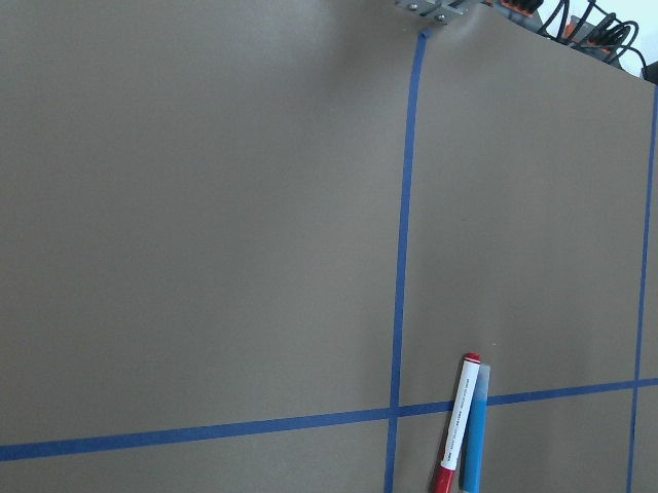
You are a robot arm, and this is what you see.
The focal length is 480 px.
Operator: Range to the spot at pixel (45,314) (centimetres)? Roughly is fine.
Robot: 31 centimetres
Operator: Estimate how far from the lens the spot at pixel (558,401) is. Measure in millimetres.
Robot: 555 millimetres
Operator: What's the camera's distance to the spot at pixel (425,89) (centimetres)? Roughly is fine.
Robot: 45 centimetres
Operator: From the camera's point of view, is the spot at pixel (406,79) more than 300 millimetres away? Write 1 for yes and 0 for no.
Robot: 1
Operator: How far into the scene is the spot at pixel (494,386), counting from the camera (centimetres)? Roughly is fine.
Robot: 50 centimetres
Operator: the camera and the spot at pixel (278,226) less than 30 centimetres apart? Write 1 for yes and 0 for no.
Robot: 0
